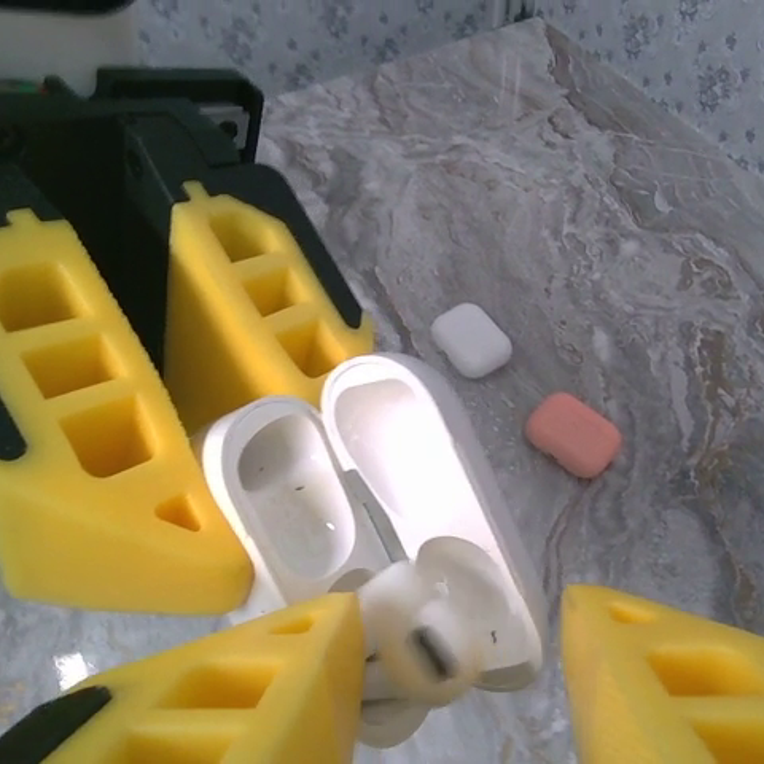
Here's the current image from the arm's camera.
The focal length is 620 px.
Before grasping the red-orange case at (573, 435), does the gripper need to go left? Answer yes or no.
no
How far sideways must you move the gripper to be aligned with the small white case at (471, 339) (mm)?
13 mm to the right
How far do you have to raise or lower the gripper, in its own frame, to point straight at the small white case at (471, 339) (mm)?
92 mm down
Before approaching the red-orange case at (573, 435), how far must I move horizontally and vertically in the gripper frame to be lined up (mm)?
78 mm to the right and 133 mm down
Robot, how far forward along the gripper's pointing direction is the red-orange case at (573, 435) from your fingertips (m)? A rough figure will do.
0.28 m
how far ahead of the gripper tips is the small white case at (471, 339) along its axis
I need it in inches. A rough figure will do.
14 in
